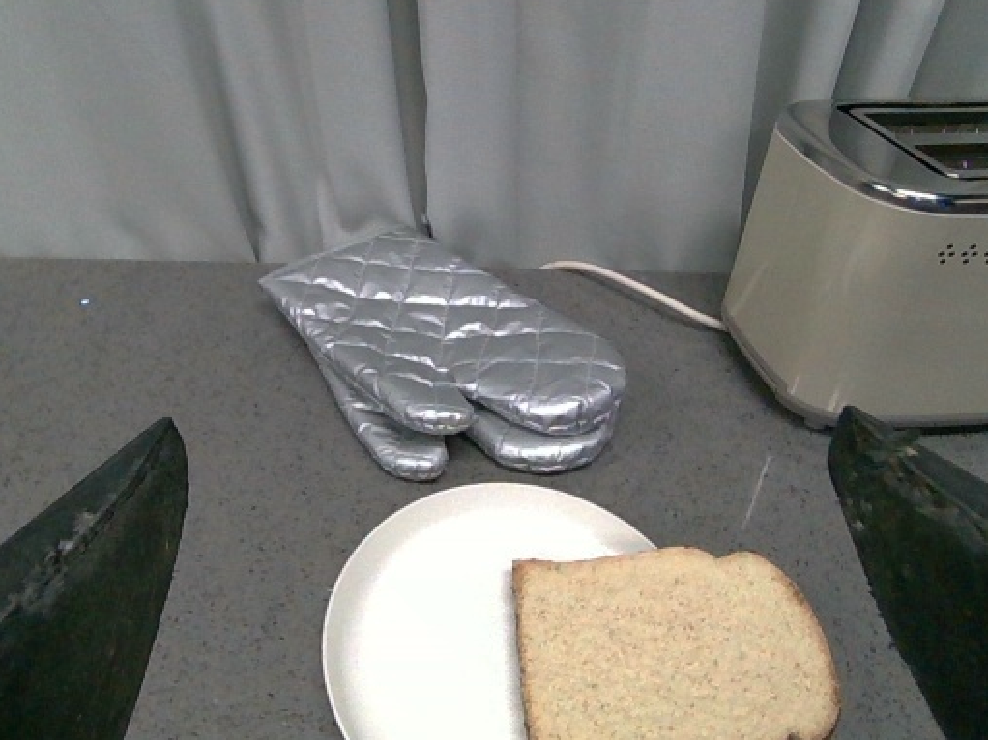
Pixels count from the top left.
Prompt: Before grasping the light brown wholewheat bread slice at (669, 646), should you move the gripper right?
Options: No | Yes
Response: Yes

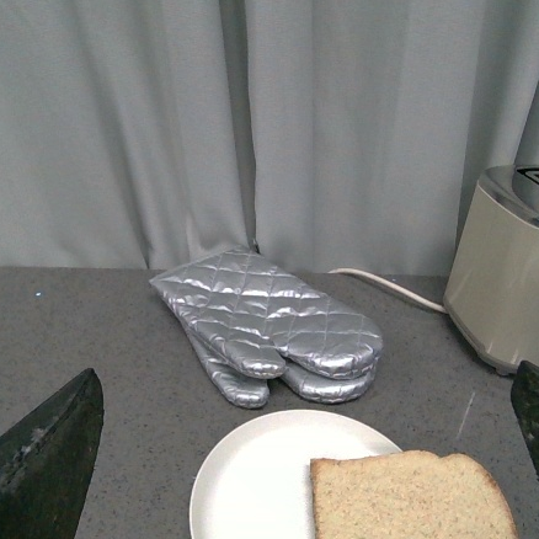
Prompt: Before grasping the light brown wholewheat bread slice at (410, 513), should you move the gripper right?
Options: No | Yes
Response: Yes

